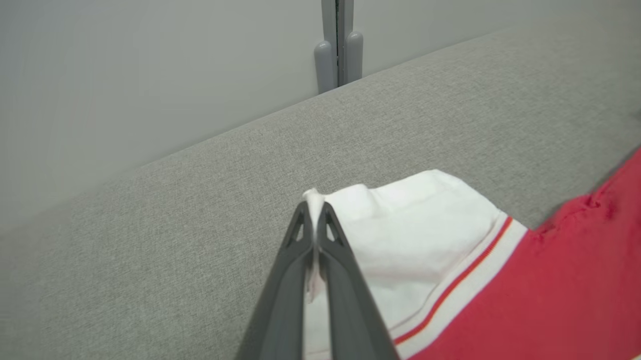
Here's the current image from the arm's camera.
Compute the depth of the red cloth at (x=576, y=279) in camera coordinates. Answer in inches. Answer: around 5.4 in
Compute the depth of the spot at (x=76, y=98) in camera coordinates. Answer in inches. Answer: around 15.3 in
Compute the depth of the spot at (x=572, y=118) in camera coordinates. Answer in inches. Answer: around 8.2 in
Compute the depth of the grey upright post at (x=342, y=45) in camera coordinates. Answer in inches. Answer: around 20.4 in
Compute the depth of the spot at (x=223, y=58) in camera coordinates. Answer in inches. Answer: around 17.5 in
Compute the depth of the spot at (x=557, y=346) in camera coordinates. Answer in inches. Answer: around 4.9 in
